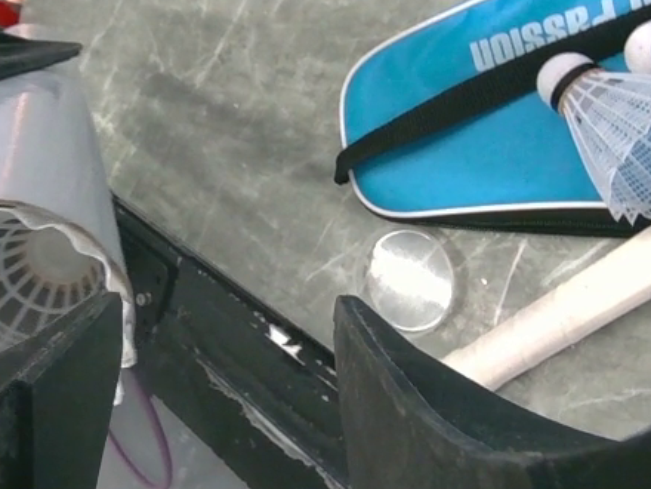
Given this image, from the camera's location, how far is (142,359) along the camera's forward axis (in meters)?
0.533

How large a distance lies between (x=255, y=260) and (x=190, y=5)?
0.689 ft

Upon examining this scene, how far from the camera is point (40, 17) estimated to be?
2.061ft

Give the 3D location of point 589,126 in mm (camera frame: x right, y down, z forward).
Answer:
(109, -49, 279)

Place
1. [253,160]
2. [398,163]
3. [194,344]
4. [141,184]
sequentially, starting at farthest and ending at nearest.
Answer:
1. [141,184]
2. [194,344]
3. [253,160]
4. [398,163]

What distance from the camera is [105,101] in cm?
56.3

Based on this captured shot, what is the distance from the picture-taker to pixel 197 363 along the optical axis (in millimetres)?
494

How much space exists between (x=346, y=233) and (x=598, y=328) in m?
0.158

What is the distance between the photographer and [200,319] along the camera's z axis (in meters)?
0.495

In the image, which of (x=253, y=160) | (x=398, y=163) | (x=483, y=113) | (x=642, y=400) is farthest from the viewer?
(x=253, y=160)

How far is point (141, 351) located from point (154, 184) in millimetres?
142

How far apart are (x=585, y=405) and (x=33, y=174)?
283 millimetres

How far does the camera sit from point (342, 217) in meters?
0.414

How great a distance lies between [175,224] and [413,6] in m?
0.251

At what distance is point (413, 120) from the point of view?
1.167 ft

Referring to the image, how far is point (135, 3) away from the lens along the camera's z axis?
1.745 ft

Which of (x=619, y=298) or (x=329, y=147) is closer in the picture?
(x=619, y=298)

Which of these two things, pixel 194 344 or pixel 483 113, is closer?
pixel 483 113

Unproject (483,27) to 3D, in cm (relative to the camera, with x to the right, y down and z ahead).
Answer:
(8.0, -11.2, 33.7)

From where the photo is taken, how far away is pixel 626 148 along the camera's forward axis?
10.24 inches

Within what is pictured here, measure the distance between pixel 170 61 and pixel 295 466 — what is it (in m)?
0.324

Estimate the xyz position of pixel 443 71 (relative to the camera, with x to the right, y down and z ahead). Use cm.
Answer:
(6.2, -9.2, 35.0)

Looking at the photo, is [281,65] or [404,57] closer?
[404,57]
